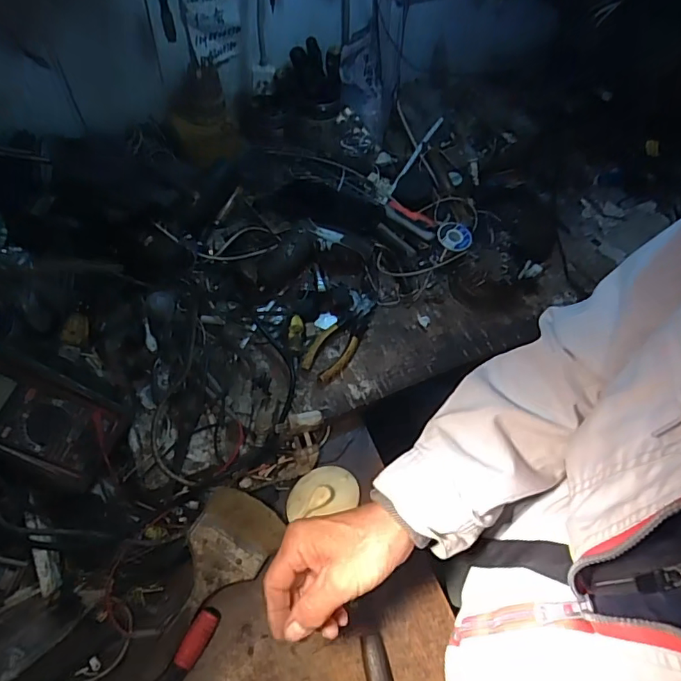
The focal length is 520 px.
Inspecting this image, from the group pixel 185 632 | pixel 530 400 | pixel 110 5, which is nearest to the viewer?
pixel 530 400

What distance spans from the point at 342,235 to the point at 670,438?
0.58 meters

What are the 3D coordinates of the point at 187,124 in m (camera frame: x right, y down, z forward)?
(-0.269, -0.381, 0.906)

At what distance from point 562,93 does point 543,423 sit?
79.9 cm

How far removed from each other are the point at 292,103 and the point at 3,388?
0.65 metres

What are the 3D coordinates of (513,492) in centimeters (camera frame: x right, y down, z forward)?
(13.8, 12.1, 41.0)

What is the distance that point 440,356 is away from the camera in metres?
0.73

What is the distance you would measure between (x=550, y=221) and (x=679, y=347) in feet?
2.16

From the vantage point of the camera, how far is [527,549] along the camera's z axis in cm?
41.7

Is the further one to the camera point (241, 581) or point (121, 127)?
point (121, 127)

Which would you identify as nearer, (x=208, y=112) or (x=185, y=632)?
(x=185, y=632)

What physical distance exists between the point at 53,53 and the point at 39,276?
0.34 meters

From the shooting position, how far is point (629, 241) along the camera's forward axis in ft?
2.85

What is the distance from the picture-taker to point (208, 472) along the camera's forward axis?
634mm

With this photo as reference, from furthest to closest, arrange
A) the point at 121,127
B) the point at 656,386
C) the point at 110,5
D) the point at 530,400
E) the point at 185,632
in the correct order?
the point at 121,127
the point at 110,5
the point at 185,632
the point at 530,400
the point at 656,386

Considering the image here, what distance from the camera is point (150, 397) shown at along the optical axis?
0.68 meters

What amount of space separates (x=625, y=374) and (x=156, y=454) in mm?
517

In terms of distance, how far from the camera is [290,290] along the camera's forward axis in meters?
0.79

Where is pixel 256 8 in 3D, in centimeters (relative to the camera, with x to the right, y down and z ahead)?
(-14.4, -57.0, 88.5)

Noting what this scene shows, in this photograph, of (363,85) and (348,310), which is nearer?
(348,310)

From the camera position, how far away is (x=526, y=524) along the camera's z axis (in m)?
0.46

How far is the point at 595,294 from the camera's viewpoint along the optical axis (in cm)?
43.9

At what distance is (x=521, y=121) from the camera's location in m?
0.97
